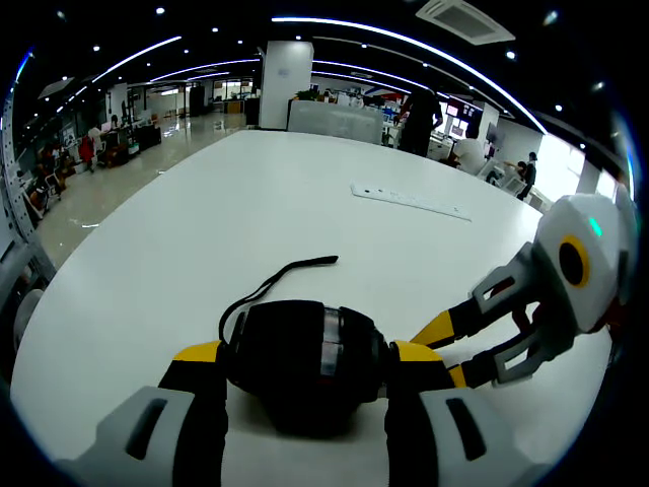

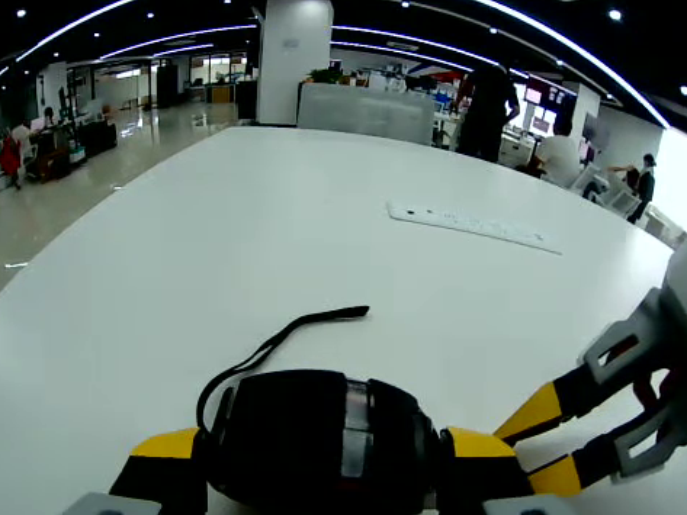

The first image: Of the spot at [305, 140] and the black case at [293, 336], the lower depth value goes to the black case at [293, 336].
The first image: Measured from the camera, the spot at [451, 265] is 27 cm away.
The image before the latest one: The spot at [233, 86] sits 454 cm from the camera.
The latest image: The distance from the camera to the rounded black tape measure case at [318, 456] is 8 cm.
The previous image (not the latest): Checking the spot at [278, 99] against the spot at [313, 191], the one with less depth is the spot at [313, 191].
